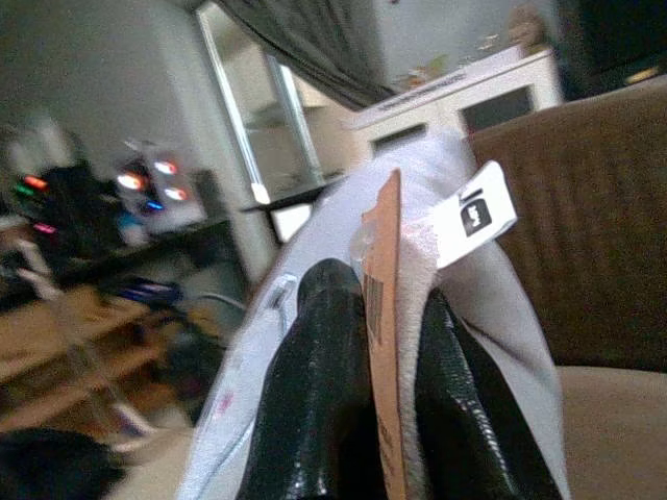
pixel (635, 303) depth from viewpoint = 0.51 m
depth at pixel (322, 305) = 0.07 m
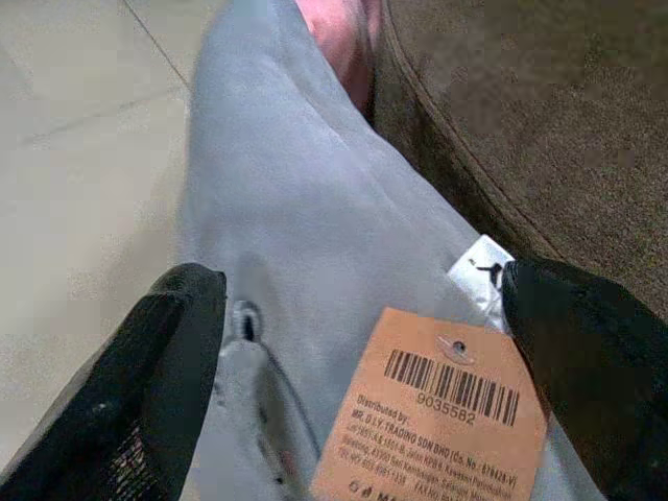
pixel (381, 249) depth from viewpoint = 0.12 m
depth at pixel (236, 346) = 0.13 m
